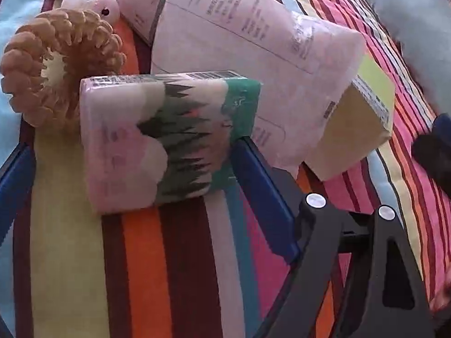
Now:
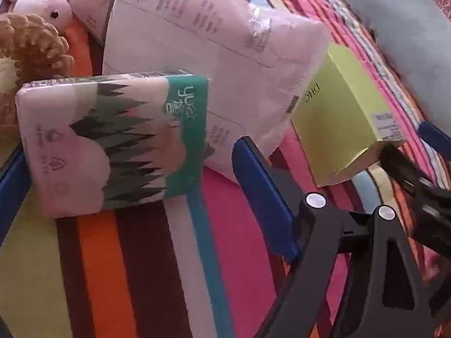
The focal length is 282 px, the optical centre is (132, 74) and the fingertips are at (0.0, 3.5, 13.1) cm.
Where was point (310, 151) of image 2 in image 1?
[335, 156]
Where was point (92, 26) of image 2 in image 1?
[138, 24]
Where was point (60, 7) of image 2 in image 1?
[110, 4]
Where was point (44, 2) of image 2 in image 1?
out of view
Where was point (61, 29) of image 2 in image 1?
[112, 26]
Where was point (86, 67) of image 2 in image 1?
[133, 65]
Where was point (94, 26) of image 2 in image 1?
[140, 25]
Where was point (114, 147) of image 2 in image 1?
[173, 145]
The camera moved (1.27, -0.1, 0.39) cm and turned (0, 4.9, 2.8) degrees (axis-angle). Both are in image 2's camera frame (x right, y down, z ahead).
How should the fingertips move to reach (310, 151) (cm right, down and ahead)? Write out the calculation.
Match in image 1: (335, 156)
Lens distortion: too large to triangulate
Depth by eye: about 15.8 cm
Right of the camera: about 12.0 cm
Down from the camera: about 5.3 cm
From the fingertips = (right, down, depth) - fingertips = (12.0, 5.3, 15.8) - (0.0, 3.5, 13.1) = (12.0, 1.8, 2.7) cm
Between the fingers? no
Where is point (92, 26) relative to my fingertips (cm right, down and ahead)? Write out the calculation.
Match in image 1: (138, 24)
Lens distortion: too large to triangulate
Depth by eye: about 17.6 cm
Right of the camera = (x - centre x) * depth / focal length = (92 - 132) * 17.6 / 282 = -2.5 cm
Down from the camera = (y - centre y) * depth / focal length = (26 - 74) * 17.6 / 282 = -3.0 cm
From the fingertips = (right, down, depth) - fingertips = (-2.5, -3.0, 17.6) - (0.0, 3.5, 13.1) = (-2.5, -6.5, 4.5) cm
Between the fingers? no
